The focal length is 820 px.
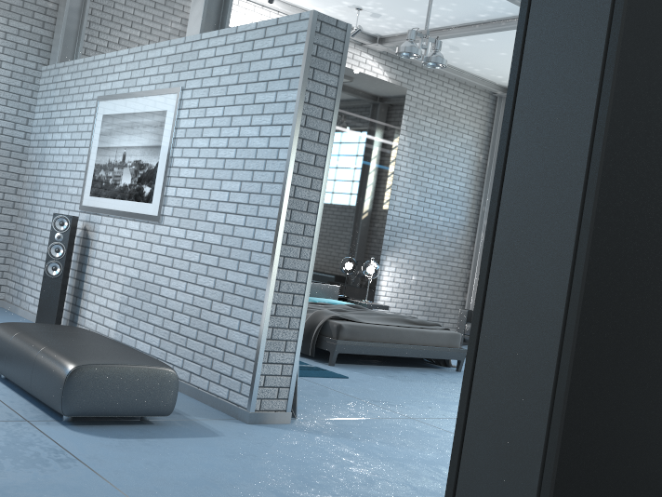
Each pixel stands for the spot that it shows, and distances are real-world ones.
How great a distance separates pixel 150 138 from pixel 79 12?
283cm

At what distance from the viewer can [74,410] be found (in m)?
4.16

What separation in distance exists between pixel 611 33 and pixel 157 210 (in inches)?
228

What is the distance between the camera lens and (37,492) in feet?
10.3

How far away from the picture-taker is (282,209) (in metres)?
4.90

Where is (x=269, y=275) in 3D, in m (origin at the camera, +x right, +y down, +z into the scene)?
(-0.37, 0.16, 4.92)

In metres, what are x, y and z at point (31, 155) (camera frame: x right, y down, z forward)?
(-3.05, -0.94, 8.27)

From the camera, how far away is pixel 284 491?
145 inches

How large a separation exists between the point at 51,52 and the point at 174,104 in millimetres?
2942

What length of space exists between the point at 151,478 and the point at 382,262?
8.33m

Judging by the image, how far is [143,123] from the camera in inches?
252

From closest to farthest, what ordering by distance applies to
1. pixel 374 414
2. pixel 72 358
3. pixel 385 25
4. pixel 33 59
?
pixel 72 358 < pixel 374 414 < pixel 33 59 < pixel 385 25

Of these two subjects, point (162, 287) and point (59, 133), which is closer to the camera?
point (162, 287)

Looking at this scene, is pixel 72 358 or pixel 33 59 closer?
pixel 72 358

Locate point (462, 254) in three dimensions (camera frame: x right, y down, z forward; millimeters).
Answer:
(2021, 91, 12763)

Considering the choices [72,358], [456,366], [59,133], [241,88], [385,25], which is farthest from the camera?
[385,25]

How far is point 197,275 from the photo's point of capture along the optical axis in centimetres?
555

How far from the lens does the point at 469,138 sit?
1261 centimetres

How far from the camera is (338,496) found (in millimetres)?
3751

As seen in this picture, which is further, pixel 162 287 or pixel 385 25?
pixel 385 25

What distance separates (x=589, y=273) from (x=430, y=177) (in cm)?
1181

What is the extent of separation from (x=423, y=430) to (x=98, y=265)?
3.00 m

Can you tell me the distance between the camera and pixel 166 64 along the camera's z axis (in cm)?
627
